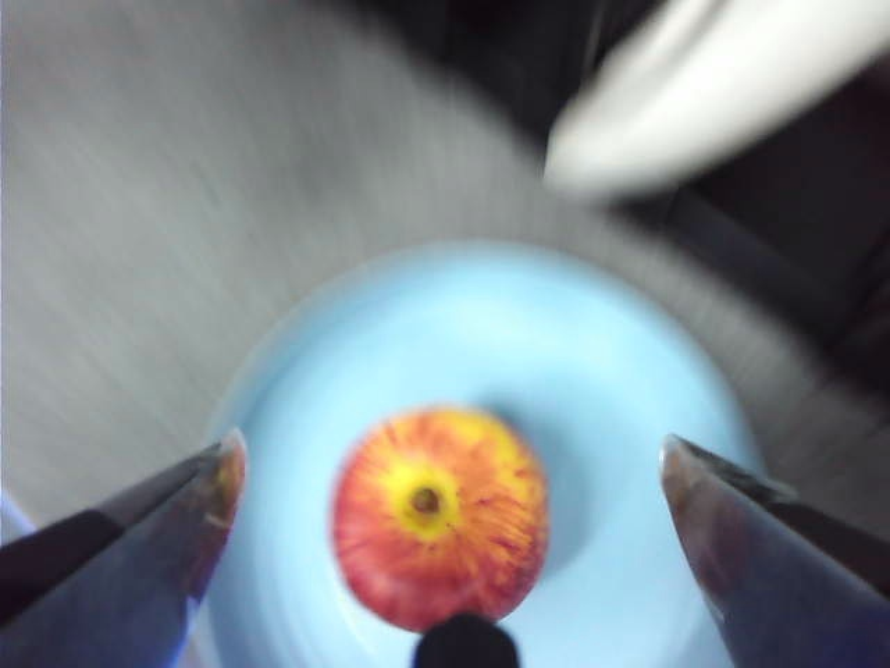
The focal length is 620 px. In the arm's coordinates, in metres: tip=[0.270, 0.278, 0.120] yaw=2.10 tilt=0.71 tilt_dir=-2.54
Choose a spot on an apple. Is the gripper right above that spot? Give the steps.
Apple: at (438, 517)
Spot straight below the gripper: (463, 476)
Error right in the image ≈ -0.007 m
Error up in the image ≈ -0.011 m
Image right, in the arm's axes = (cos(yaw), sin(yaw)) = (cos(2.10), sin(2.10)) = (-0.505, 0.863)
Image up, in the arm's axes = (-sin(yaw), cos(yaw)) = (-0.863, -0.505)
Move = error right × image right + error up × image up = -0.007 × (-0.505, 0.863) + (-0.011) × (-0.863, -0.505) = (0.013, 0.000) m
Target = tip + move = (0.270, 0.278) + (0.013, 0.000) = (0.283, 0.278) m
Length of the move = √(0.013² + 0.000²) = 0.013 m
Lined up (within 0.02 m)? 0.013 < 0.02, so yes
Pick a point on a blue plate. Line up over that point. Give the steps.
Blue plate: at (584, 391)
Spot straight below the gripper: (463, 476)
Error right in the image ≈ 0.046 m
Error up in the image ≈ 0.040 m
Image right, in the arm's axes = (cos(yaw), sin(yaw)) = (cos(2.10), sin(2.10)) = (-0.505, 0.863)
Image up, in the arm's axes = (-sin(yaw), cos(yaw)) = (-0.863, -0.505)
Move = error right × image right + error up × image up = 0.046 × (-0.505, 0.863) + 0.040 × (-0.863, -0.505) = (-0.058, 0.019) m
Target = tip + move = (0.270, 0.278) + (-0.058, 0.019) = (0.212, 0.297) m
Length of the move = √((-0.058)² + 0.019²) = 0.061 m
Lined up before moving (within 0.02 m)? 0.061 ≥ 0.02, so no
